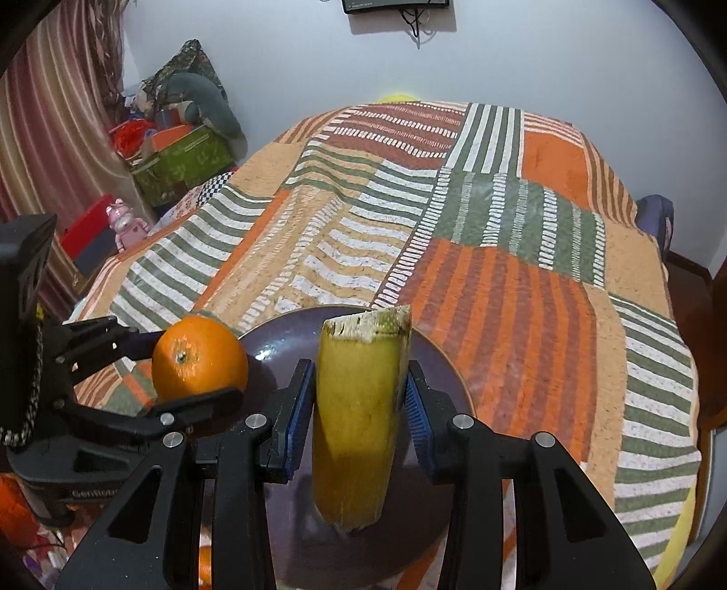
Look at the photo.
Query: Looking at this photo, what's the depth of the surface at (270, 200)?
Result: 33.6 centimeters
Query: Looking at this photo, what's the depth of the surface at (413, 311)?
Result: 21.2 centimeters
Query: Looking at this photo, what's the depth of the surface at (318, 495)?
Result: 9.8 centimeters
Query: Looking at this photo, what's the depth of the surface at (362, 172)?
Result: 32.9 centimeters
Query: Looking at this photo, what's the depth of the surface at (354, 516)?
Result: 9.1 centimeters
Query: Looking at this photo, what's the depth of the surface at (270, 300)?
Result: 23.6 centimeters
